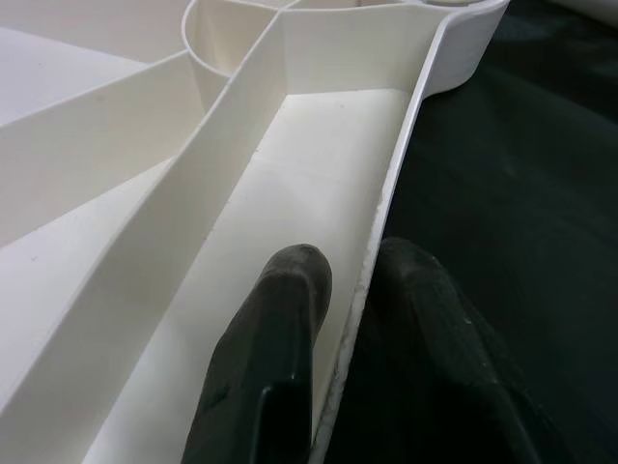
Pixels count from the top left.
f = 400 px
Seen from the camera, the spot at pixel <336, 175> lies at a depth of 16.4 cm.
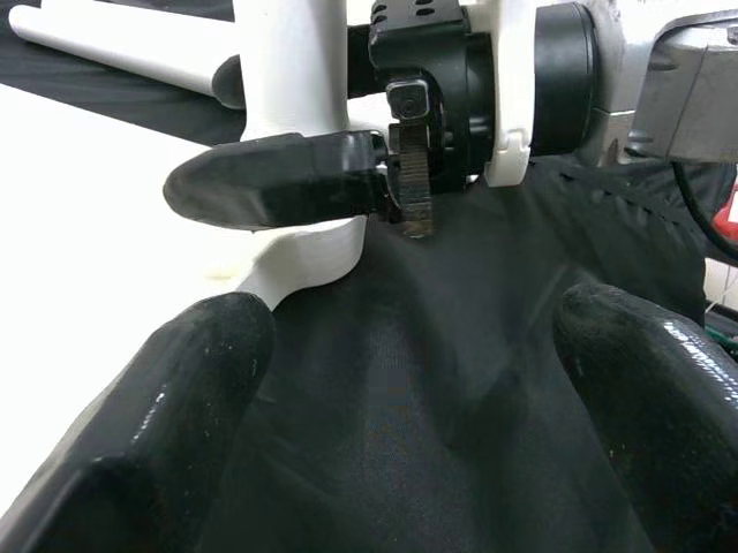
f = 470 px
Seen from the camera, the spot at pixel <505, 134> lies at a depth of 12.2 cm.
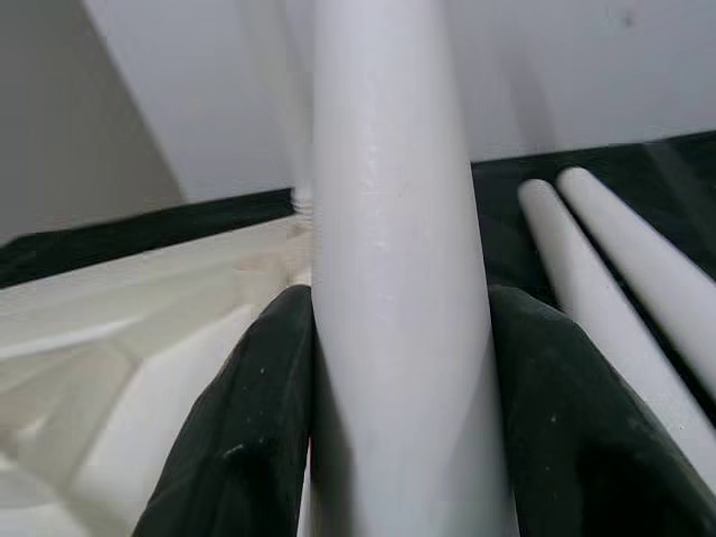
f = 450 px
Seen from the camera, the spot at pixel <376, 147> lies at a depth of 8.6 cm.
